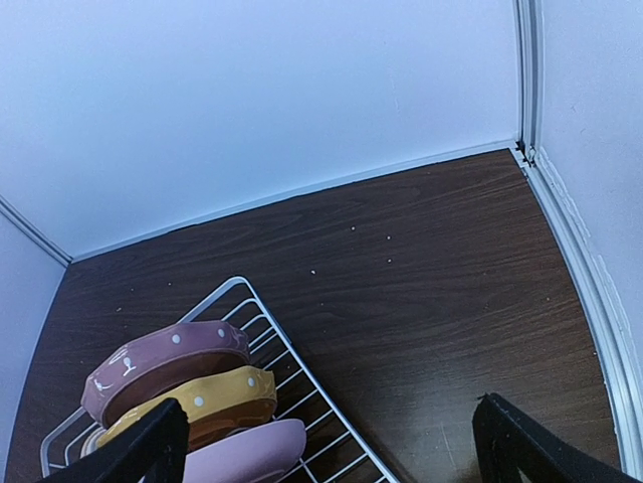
Is it the case that pixel (566, 40) lies farther from the camera than pixel (226, 208)?

no

Measure how far pixel (226, 208) and pixel (486, 31) are from each other. [millimetres] No need to be exact.

about 540 mm

How far into the scene is pixel (424, 186), counting from the camera in millimetres? No need to be exact.

about 493 mm

Of pixel (340, 104) and pixel (486, 31), which has the smaller depth?

pixel (486, 31)

What's the z-distance of pixel (184, 361) from the camera in millimetres? No need to be exact.

about 260 mm

How far off is pixel (406, 341) from whoever took this picture in millimetres? No need to be exact.

about 364 mm

